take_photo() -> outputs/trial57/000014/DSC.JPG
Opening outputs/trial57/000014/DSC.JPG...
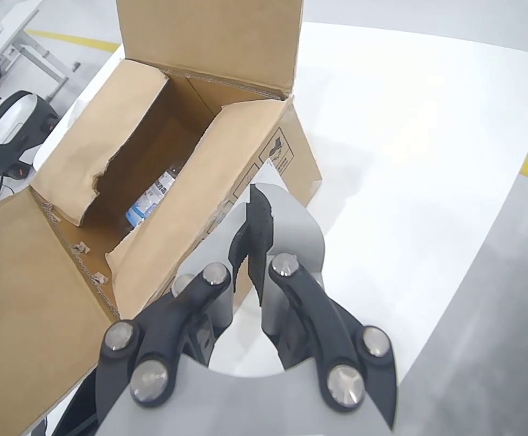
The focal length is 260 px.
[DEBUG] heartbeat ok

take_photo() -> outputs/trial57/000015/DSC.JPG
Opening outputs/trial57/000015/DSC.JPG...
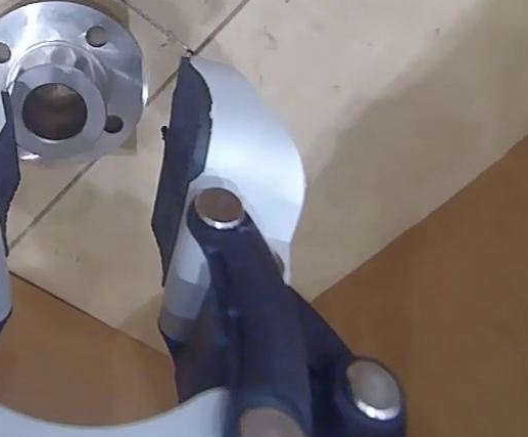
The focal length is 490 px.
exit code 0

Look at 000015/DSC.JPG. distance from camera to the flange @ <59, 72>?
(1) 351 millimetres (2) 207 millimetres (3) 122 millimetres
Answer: 3
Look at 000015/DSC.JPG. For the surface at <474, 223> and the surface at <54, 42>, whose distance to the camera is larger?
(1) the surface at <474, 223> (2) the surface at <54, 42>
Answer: 1
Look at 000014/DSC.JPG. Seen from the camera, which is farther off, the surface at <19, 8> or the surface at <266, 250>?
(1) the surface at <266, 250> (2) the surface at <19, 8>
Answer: 2
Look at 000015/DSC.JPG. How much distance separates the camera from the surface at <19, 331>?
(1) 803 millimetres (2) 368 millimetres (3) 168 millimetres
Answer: 3
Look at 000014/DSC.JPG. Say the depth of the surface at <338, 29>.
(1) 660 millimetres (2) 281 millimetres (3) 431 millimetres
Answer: 3
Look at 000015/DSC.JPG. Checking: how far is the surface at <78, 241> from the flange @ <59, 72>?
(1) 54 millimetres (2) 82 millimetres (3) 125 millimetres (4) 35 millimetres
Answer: 2
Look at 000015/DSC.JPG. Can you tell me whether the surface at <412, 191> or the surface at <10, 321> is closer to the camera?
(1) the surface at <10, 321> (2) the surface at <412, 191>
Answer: 1
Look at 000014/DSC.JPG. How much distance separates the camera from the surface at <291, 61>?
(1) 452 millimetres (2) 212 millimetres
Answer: 2
